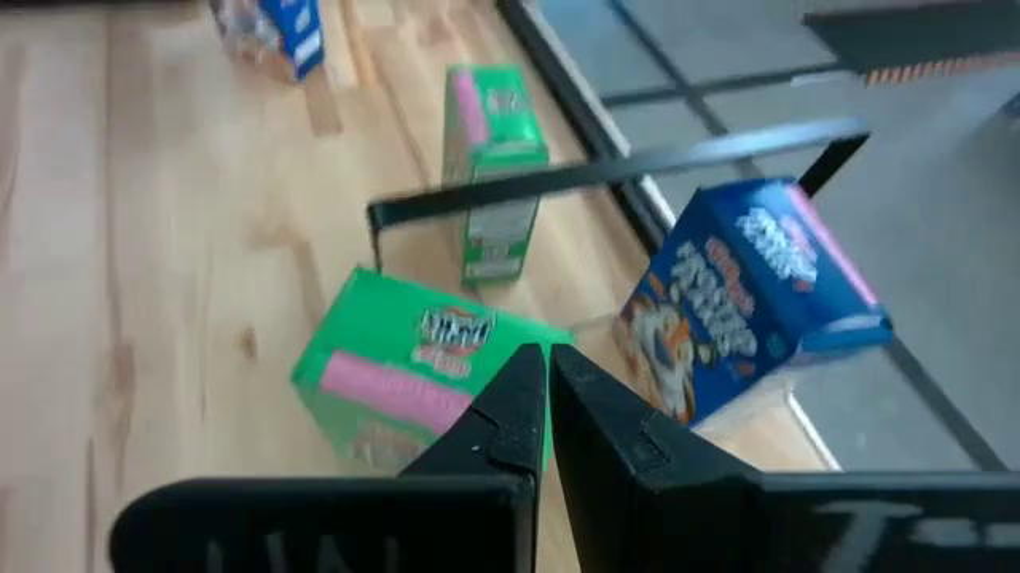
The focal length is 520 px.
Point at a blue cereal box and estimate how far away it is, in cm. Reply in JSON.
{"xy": [753, 303], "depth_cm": 18.3}
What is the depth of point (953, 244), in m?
1.698
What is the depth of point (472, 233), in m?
0.298
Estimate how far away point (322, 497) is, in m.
0.034
